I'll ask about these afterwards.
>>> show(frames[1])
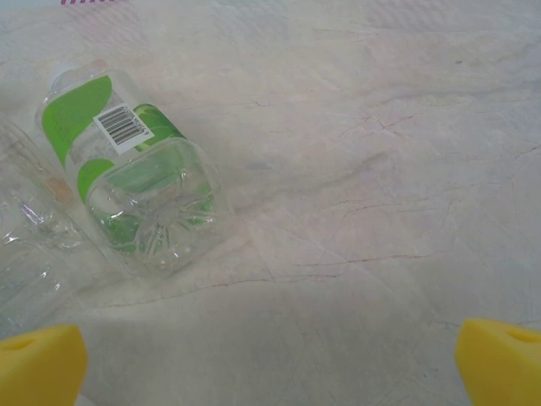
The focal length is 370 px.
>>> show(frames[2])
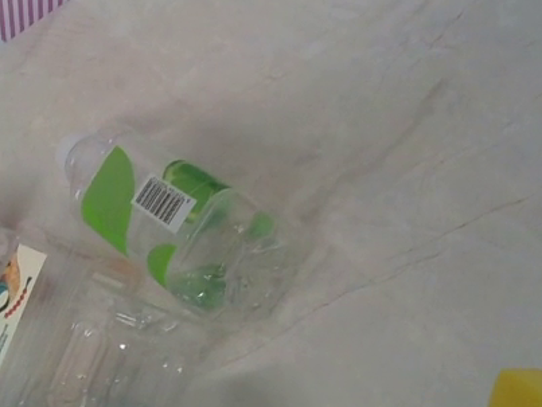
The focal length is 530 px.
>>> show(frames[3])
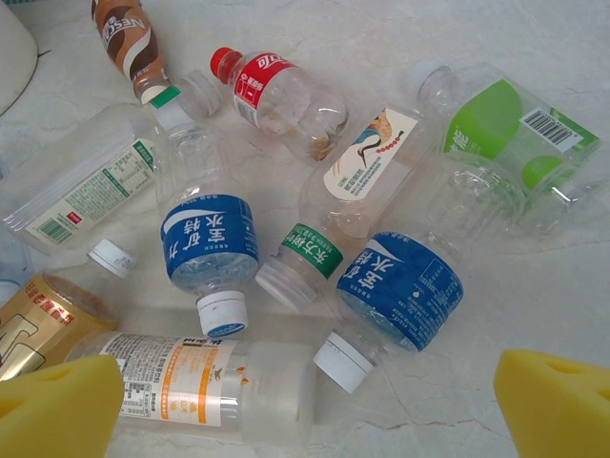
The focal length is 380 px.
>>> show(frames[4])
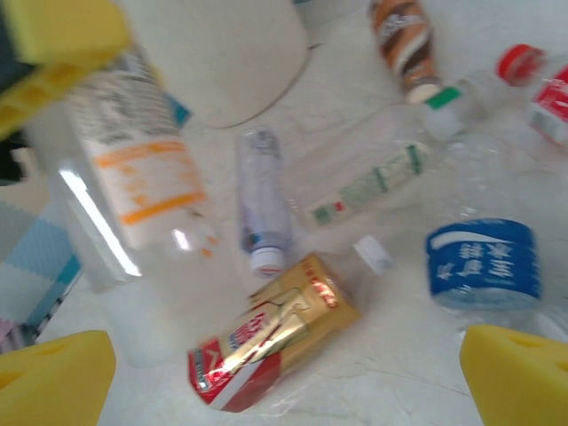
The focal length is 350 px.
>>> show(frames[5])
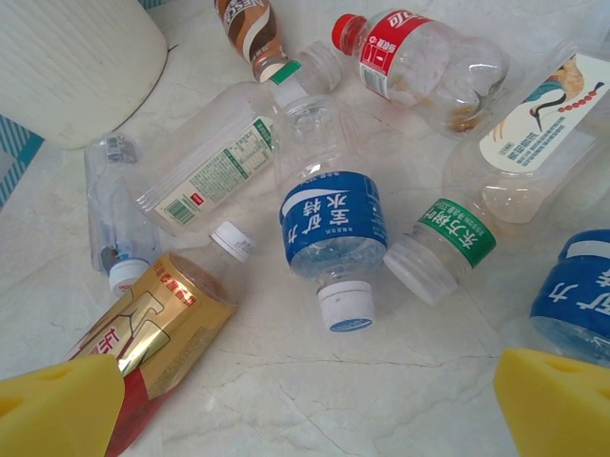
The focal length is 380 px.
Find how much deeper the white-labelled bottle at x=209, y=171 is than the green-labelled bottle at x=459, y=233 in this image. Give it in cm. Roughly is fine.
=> About 10 centimeters
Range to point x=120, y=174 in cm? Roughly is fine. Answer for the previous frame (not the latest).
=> About 13 centimeters
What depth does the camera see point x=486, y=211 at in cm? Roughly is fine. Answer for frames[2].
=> About 23 centimeters
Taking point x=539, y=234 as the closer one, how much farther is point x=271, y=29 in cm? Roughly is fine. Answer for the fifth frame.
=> About 15 centimeters
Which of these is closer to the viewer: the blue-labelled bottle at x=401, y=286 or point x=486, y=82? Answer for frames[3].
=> The blue-labelled bottle at x=401, y=286
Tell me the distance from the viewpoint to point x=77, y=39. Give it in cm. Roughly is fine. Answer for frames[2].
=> About 42 centimeters
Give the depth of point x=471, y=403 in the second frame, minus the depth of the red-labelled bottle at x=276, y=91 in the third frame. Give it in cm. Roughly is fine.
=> -9 centimeters
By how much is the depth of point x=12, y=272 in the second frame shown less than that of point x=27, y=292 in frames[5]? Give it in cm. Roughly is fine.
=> 15 centimeters
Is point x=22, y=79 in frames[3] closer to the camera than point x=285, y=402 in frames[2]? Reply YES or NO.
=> NO
